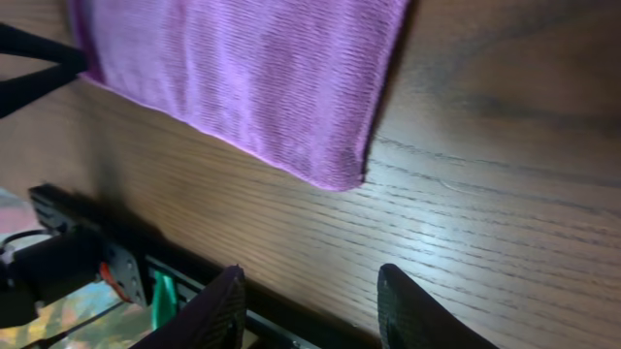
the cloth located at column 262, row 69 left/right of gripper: left
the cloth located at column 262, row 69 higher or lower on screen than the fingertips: higher
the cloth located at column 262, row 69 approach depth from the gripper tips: 10.9 centimeters
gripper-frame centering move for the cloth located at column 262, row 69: left by 2.5 centimeters, then up by 5.1 centimeters
